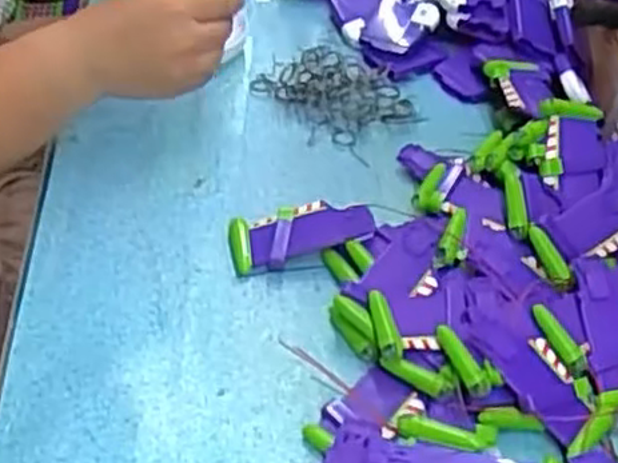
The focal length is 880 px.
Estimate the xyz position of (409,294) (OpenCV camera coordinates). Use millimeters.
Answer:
(59, 37, 523)

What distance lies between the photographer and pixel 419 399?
0.488 m

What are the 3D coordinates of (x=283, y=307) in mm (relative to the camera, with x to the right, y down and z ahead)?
(-16, 47, 539)

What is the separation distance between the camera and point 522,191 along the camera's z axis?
0.576 metres

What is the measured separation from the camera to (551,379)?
18.92 inches

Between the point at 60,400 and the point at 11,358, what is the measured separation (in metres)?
0.044

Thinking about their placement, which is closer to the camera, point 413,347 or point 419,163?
point 413,347

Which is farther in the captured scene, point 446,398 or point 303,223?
point 303,223

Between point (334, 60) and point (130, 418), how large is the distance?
0.335m

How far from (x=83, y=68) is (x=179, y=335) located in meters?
0.185

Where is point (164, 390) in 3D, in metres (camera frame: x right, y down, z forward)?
(-0.080, 0.088, 0.486)

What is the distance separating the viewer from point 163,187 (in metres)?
0.601

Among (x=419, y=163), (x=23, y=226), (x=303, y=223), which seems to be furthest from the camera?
(x=23, y=226)

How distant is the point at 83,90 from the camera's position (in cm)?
57.5

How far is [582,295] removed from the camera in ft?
1.715

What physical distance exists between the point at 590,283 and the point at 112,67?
329 millimetres

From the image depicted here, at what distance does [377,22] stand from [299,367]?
0.332 m

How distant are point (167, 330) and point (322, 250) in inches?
4.36

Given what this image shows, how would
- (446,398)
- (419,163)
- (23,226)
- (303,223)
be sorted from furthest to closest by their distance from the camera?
1. (23,226)
2. (419,163)
3. (303,223)
4. (446,398)

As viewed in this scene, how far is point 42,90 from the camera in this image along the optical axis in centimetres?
55.6

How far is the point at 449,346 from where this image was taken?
0.489 meters

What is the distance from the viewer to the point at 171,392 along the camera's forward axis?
48.5 cm

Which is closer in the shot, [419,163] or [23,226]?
[419,163]
